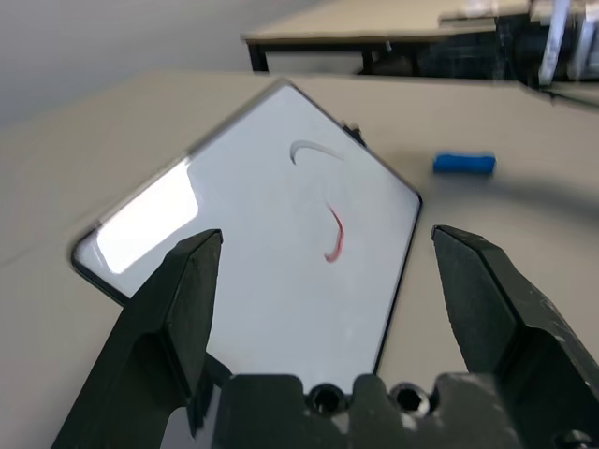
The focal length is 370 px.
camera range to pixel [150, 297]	8.8 centimetres.
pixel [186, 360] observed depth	9.2 centimetres.
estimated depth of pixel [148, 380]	8.0 centimetres.
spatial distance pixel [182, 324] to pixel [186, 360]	1.0 centimetres.
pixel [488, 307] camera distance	9.4 centimetres.
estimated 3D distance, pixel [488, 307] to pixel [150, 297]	8.4 centimetres.
